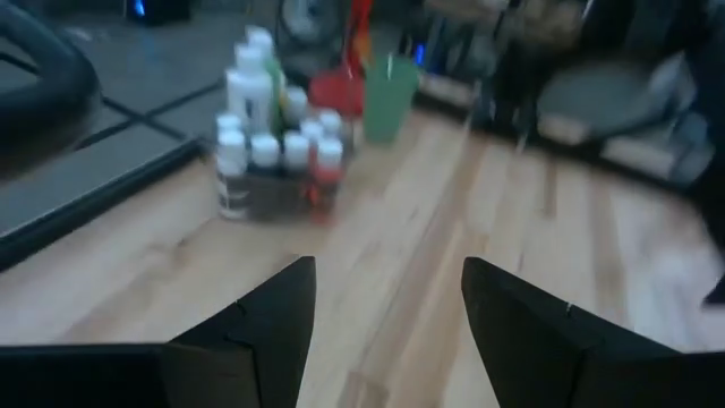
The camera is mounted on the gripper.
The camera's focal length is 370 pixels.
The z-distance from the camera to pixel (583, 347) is 0.060 m.
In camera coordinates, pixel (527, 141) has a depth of 0.703 m.
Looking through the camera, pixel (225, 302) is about 0.347 m away.
